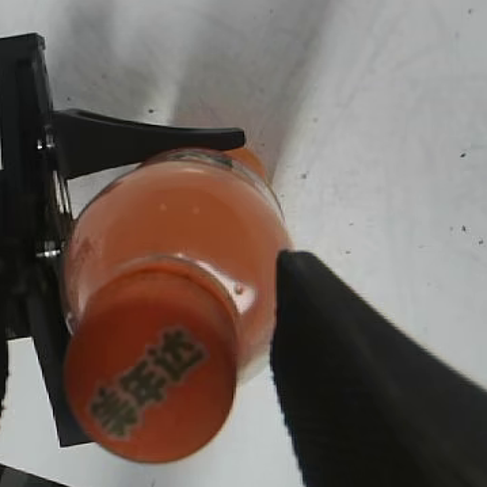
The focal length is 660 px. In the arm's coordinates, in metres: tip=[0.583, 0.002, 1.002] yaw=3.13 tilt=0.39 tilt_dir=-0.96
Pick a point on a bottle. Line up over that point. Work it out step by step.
Bottle: pixel (174, 250)
Spot straight below the gripper: (141, 307)
Gap right in the picture ≈ 0.002 m
Gap up in the picture ≈ 0.005 m
Picture right, in the arm's axes = (cos(yaw), sin(yaw)) = (cos(3.13), sin(3.13)) = (-1.000, 0.012)
Picture up, in the arm's axes = (-sin(yaw), cos(yaw)) = (-0.012, -1.000)
Move = gap right * picture right + gap up * picture up = 0.002 * (-1.000, 0.012) + 0.005 * (-0.012, -1.000) = (-0.002, -0.005) m
Goal = tip + move = (0.583, 0.002) + (-0.002, -0.005) = (0.581, -0.003) m
Length of the move = sqrt((-0.002)^2 + (-0.005)^2) = 0.005 m
Already lined up (within 0.02 m)? 0.005 < 0.02, so yes
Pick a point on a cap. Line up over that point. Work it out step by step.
Cap: pixel (152, 365)
Spot straight below the gripper: (141, 307)
Gap right in the picture ≈ 0.004 m
Gap up in the picture ≈ -0.006 m
Picture right, in the arm's axes = (cos(yaw), sin(yaw)) = (cos(3.13), sin(3.13)) = (-1.000, 0.012)
Picture up, in the arm's axes = (-sin(yaw), cos(yaw)) = (-0.012, -1.000)
Move = gap right * picture right + gap up * picture up = 0.004 * (-1.000, 0.012) + (-0.006) * (-0.012, -1.000) = (-0.004, 0.006) m
Goal = tip + move = (0.583, 0.002) + (-0.004, 0.006) = (0.579, 0.008) m
Length of the move = sqrt((-0.004)^2 + 0.006^2) = 0.007 m
Already lined up (within 0.02 m)? 0.007 < 0.02, so yes
